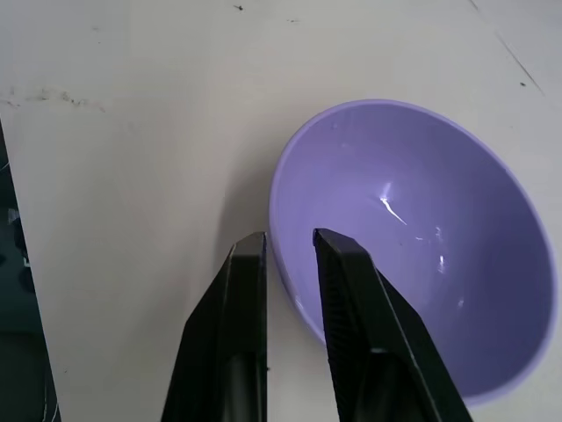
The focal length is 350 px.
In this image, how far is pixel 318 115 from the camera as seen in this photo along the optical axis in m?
0.153

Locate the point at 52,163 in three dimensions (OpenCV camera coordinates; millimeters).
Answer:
(-115, -24, 177)

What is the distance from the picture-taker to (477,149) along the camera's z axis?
0.174m

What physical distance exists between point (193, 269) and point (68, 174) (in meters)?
0.082

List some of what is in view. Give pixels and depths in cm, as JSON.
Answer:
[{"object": "bowl", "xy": [421, 254], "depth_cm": 19.2}]

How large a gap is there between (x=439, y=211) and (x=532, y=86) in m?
0.192

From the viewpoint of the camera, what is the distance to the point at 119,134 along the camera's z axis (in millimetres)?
191

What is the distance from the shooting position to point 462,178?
0.185 metres

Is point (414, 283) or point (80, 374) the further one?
point (414, 283)

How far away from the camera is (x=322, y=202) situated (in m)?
0.184

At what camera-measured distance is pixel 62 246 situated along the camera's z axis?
0.528 feet

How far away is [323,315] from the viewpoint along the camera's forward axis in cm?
8.8

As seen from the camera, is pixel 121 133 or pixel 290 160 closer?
pixel 290 160

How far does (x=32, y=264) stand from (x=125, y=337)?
55 mm

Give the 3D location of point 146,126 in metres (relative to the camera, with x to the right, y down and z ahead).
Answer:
(-0.074, -0.048, 0.197)

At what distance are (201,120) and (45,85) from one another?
0.292ft

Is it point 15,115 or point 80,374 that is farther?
point 15,115

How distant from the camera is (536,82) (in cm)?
29.6
